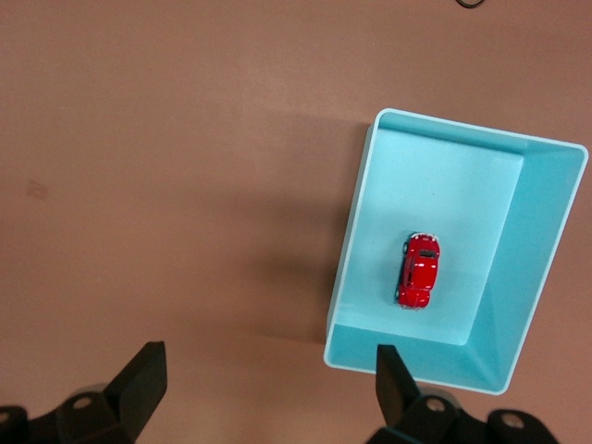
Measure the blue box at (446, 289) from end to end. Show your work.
True span ≈ 31.6 cm
Edge pixels: (427, 381), (480, 127)
Apparent span = √((480 - 427)² + (381 - 127)²) = 259 px
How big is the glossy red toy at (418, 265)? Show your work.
True span ≈ 10.1 cm
Edge pixels: (411, 307), (425, 233)
Apparent span = √((425 - 411)² + (307 - 233)²) = 75 px
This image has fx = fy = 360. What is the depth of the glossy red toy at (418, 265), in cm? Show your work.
Distance = focal length · true span / apparent span = 360 · 10.1 / 75 = 48.5 cm
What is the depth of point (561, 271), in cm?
51.7
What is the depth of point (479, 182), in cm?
49.3
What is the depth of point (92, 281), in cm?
53.6
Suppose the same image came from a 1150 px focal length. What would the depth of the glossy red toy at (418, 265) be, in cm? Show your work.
Distance = focal length · true span / apparent span = 1150 · 10.1 / 75 = 154.9 cm
